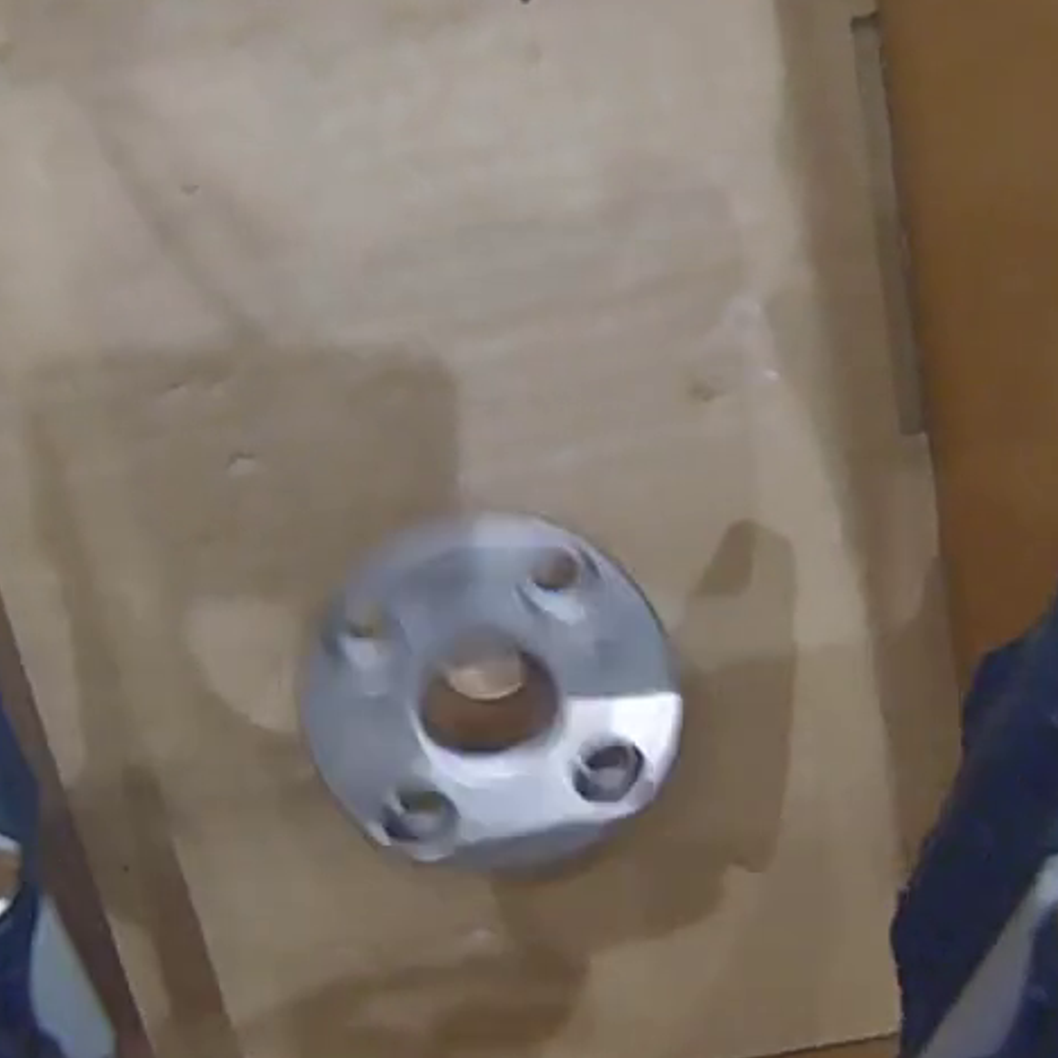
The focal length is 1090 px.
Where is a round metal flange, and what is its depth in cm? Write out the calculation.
Location: (491, 681)
Edges: (301, 690), (679, 690)
Apparent size = 679 − 301 = 378 px
True size ≈ 6.2 cm
Distance = focal length × true size ÷ apparent size = 1090 × 6.2 ÷ 378 = 17.9 cm
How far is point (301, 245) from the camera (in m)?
0.169
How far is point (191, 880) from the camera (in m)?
0.193
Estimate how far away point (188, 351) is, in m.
0.172
